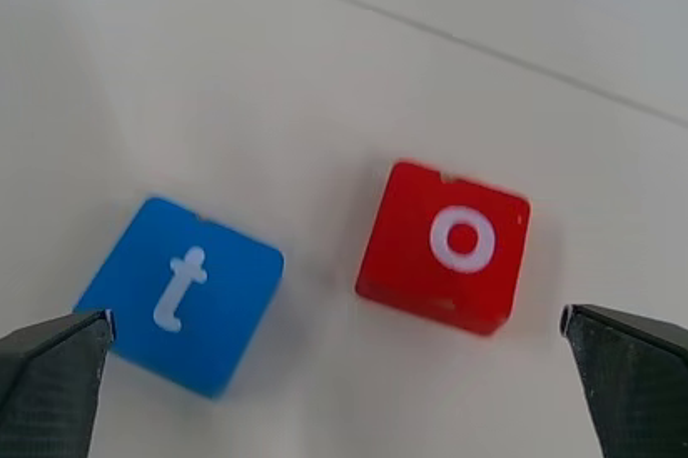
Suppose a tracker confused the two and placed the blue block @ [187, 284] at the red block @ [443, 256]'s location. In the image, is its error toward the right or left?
right

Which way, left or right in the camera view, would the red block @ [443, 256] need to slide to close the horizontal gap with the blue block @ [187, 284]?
left

